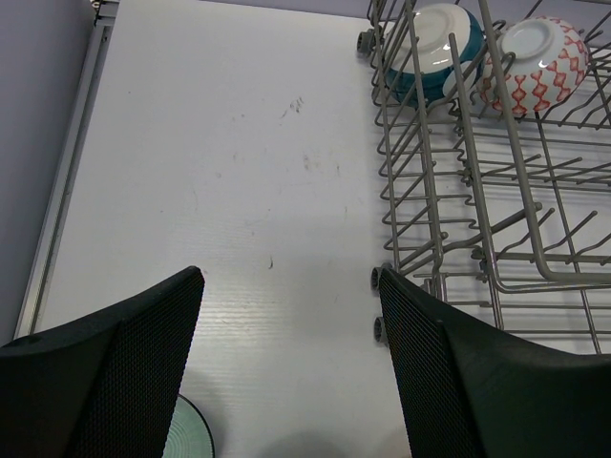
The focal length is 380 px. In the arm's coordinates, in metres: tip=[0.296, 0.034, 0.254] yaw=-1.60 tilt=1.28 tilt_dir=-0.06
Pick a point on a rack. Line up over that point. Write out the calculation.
Rack: pixel (497, 196)
Going straight down, the gripper lands at: (267, 343)
Offset right in the image ≈ 0.276 m
Offset up in the image ≈ 0.183 m
Image right, in the arm's axes = (cos(yaw), sin(yaw)) = (cos(-1.60), sin(-1.60)) = (-0.029, -1.000)
Image up, in the arm's axes = (-sin(yaw), cos(yaw)) = (1.000, -0.029)
Move = offset right · image right + offset up · image up = 0.276 · (-0.029, -1.000) + 0.183 · (1.000, -0.029) = (0.175, -0.281) m
Target = tip + move = (0.296, 0.034) + (0.175, -0.281) = (0.471, -0.247) m
Distance to move = √(0.175² + (-0.281)²) = 0.331 m
Lined up to begin with (within 0.02 m)? 0.331 ≥ 0.02, so no
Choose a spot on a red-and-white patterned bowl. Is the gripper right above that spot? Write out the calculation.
Red-and-white patterned bowl: pixel (548, 69)
Going straight down, the gripper lands at: (267, 343)
Offset right in the image ≈ 0.284 m
Offset up in the image ≈ 0.281 m
Image right, in the arm's axes = (cos(yaw), sin(yaw)) = (cos(-1.60), sin(-1.60)) = (-0.029, -1.000)
Image up, in the arm's axes = (-sin(yaw), cos(yaw)) = (1.000, -0.029)
Move = offset right · image right + offset up · image up = 0.284 · (-0.029, -1.000) + 0.281 · (1.000, -0.029) = (0.273, -0.292) m
Target = tip + move = (0.296, 0.034) + (0.273, -0.292) = (0.569, -0.258) m
Distance to move = √(0.273² + (-0.292)²) = 0.400 m
Lined up (within 0.02 m)? 0.400 ≥ 0.02, so no
